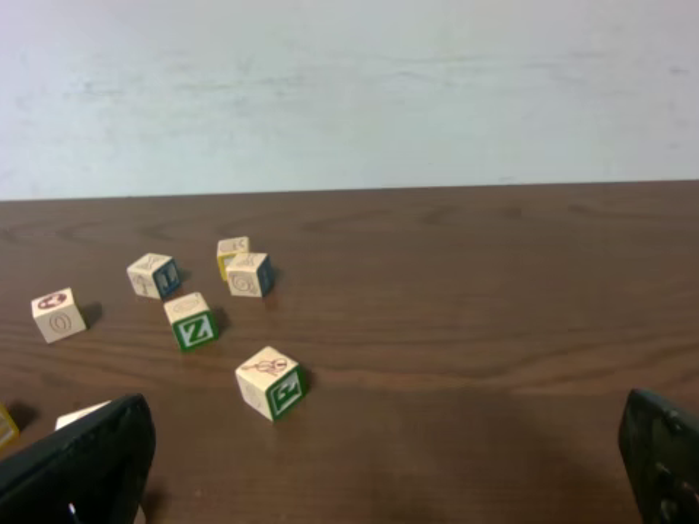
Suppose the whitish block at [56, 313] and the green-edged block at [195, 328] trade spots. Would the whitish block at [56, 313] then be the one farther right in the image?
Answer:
Yes
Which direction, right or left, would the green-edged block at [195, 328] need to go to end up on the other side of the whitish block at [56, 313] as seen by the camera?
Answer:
Left
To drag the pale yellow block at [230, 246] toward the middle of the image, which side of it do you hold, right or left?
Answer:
Right
